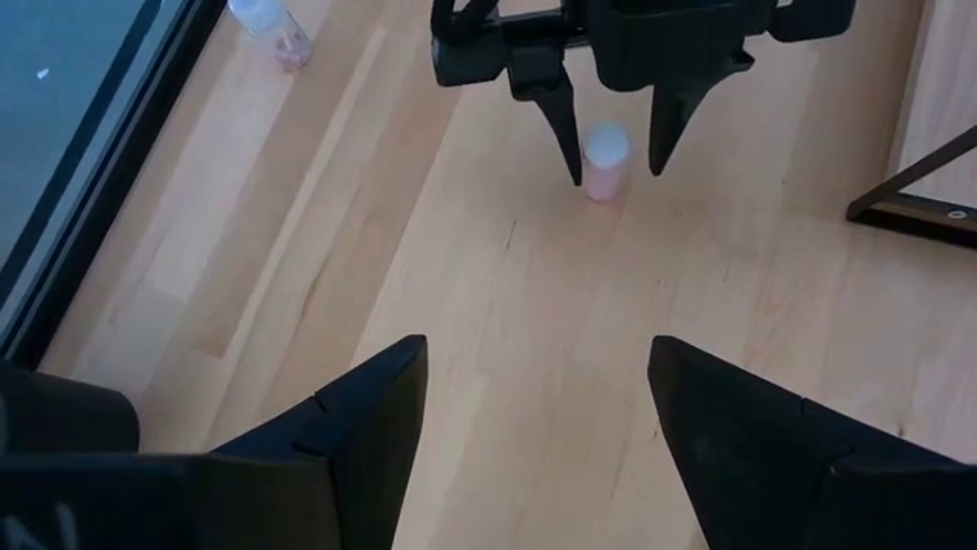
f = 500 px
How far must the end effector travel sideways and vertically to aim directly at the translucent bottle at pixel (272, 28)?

178 millimetres left; 108 millimetres up

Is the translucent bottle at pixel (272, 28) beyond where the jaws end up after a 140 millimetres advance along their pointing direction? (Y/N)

Y

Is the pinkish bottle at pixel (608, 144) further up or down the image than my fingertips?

up

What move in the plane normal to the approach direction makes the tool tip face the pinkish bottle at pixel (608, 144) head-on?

55 millimetres right; 32 millimetres up

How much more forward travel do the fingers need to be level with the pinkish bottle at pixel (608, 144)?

196 millimetres

